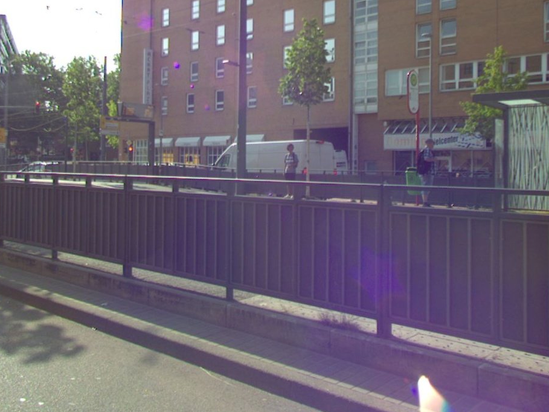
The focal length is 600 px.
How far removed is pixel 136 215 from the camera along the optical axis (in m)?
5.77

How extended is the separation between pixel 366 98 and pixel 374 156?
3873mm

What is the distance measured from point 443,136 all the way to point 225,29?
22086 millimetres

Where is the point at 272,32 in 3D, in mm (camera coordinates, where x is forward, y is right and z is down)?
(46658, -203, -13328)

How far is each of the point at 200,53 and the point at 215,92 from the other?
12.9 ft

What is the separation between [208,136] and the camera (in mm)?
51943

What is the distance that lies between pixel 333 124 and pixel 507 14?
528 inches

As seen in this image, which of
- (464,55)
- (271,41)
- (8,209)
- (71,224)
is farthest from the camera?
(271,41)

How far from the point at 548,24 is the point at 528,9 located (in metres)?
2.09

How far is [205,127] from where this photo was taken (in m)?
52.3

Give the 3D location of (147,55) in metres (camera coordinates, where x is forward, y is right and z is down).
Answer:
(56.50, -12.27, -14.15)

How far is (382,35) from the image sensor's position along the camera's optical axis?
132 ft

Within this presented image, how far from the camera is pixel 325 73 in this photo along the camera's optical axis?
18017 mm

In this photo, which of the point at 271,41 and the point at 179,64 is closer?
the point at 271,41

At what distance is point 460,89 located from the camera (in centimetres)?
3693

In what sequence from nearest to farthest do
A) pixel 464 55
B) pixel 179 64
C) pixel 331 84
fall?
pixel 331 84
pixel 464 55
pixel 179 64

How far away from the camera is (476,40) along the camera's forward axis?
118ft

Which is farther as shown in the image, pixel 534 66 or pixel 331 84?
pixel 534 66

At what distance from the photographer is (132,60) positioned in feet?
195

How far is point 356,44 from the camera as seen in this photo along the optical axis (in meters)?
41.9

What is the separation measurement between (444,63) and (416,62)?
6.38ft

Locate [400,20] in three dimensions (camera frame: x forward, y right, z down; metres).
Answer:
(39.25, 8.24, -11.84)

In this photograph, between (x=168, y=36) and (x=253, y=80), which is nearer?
(x=253, y=80)
